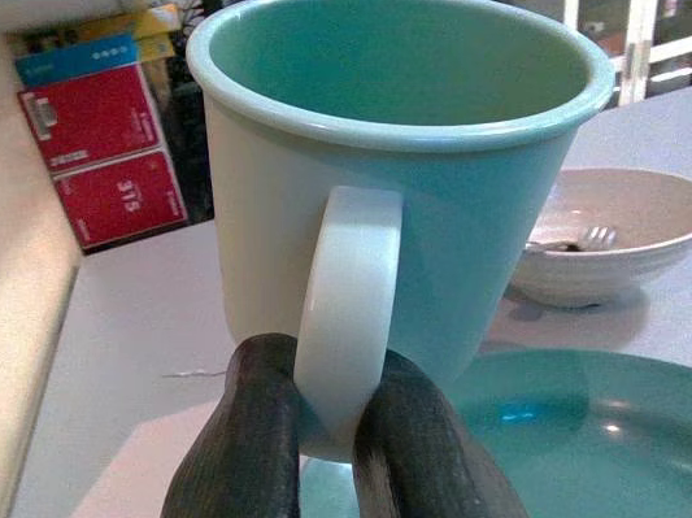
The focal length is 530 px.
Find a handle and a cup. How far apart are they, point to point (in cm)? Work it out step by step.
Handle: at (349, 294), depth ≈ 7.5 cm
Cup: at (390, 135), depth ≈ 7.8 cm
Difference across the image ≈ 2.4 cm
Depth difference = 7.8 - 7.5 = 0.3 cm
Straight-line distance = √(difference across the image² + depth difference²) = √(2.4² + 0.3²) = 2.4 cm
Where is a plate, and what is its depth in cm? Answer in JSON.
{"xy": [586, 430], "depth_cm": 24.6}
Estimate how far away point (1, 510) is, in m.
0.312
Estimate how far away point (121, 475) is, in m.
0.314
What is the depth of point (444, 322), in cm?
11.4
